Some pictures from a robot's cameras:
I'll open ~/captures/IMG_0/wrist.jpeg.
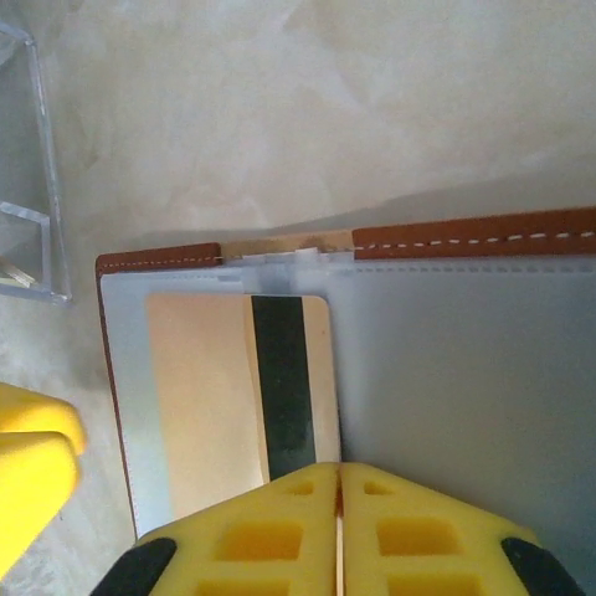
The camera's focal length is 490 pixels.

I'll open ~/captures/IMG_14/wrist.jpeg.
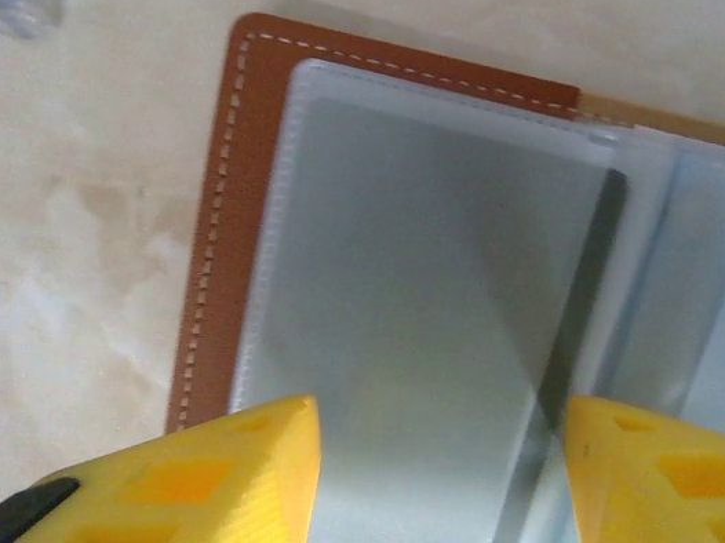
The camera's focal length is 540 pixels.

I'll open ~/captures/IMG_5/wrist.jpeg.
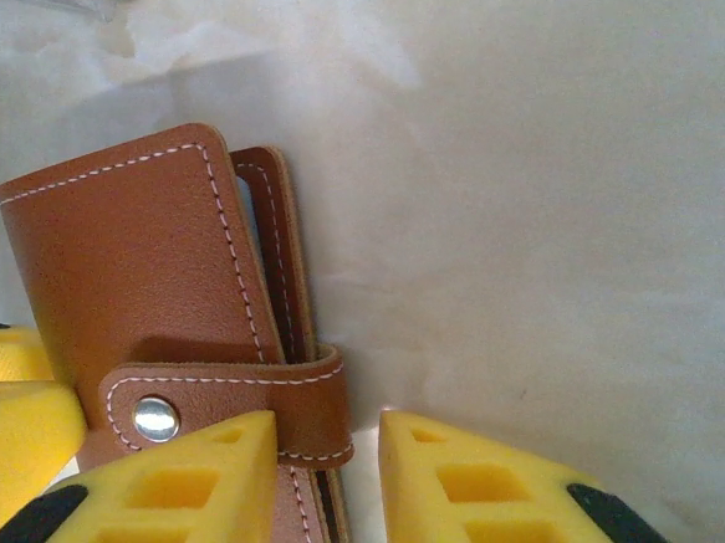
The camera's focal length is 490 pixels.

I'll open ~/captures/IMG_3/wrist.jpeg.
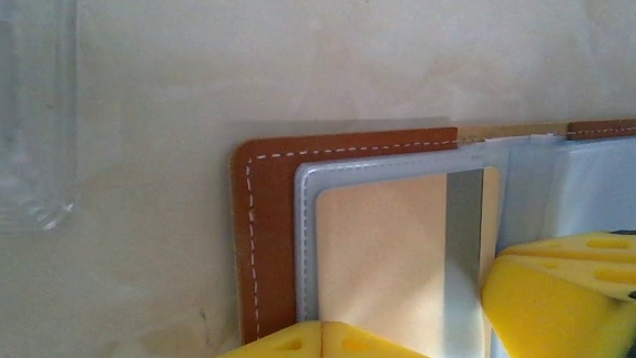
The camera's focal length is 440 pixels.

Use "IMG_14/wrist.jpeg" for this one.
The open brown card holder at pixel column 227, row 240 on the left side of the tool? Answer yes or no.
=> Yes.
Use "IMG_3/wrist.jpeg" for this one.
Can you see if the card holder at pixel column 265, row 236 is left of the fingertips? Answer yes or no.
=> Yes.
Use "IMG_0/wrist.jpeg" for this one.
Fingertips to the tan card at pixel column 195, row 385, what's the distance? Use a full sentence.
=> Measured from the fingertips, the tan card at pixel column 195, row 385 is 4.2cm away.
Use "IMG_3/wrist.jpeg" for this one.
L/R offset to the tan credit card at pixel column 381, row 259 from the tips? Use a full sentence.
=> The lateral shift required before the jaws line up with the tan credit card at pixel column 381, row 259 is 1.4cm right.
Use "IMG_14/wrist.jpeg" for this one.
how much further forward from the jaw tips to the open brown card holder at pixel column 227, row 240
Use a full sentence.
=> The forward offset of the open brown card holder at pixel column 227, row 240 from the gripper's fingertips along the gripper's pointing direction is 1.7cm.
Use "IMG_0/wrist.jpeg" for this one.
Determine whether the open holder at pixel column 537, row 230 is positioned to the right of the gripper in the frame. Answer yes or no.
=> Yes.
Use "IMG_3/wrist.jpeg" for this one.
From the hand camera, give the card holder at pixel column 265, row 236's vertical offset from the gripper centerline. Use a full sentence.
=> Relative to where the jaws point in the wrist view, the card holder at pixel column 265, row 236 is 2.4cm up.
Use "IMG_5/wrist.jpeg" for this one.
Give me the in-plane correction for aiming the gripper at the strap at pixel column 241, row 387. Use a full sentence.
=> Before approaching the strap at pixel column 241, row 387, the arm must first move 1.6cm left and 1.1cm up.
